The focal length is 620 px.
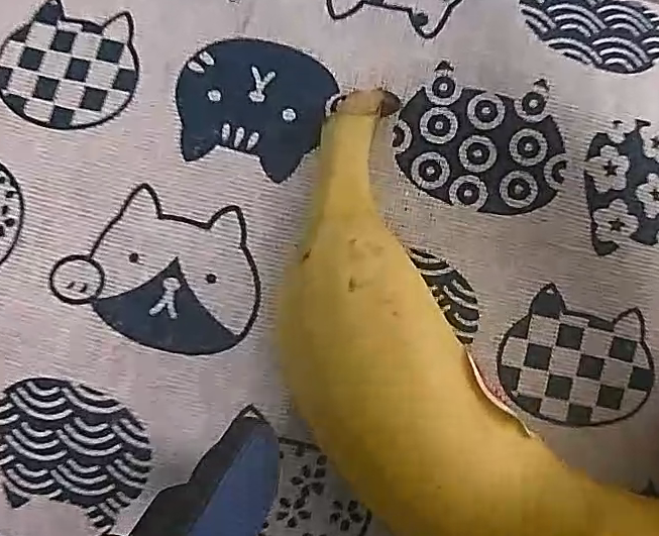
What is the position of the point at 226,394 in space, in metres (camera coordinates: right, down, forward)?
(-0.025, 0.029, 0.142)

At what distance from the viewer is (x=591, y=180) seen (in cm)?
14.0

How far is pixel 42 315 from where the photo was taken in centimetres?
13.7

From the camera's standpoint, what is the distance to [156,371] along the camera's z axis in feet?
0.46

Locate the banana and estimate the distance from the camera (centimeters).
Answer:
(434, 398), 11.7 centimeters

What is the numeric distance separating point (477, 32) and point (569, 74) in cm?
2.5

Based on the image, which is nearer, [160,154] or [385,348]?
[385,348]

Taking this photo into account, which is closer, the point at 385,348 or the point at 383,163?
the point at 385,348

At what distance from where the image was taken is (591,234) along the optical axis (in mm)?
142

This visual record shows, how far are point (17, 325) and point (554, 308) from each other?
132 mm

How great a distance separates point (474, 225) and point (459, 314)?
0.072 ft

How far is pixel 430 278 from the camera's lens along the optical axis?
146 millimetres

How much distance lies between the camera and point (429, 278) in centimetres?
14.6

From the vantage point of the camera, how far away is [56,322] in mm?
138

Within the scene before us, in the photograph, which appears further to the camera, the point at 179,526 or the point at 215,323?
the point at 215,323

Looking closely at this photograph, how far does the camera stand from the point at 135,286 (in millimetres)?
142

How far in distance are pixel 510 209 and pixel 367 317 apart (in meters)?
0.05

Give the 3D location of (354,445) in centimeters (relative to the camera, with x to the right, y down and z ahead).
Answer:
(0.4, 3.5, 12.0)
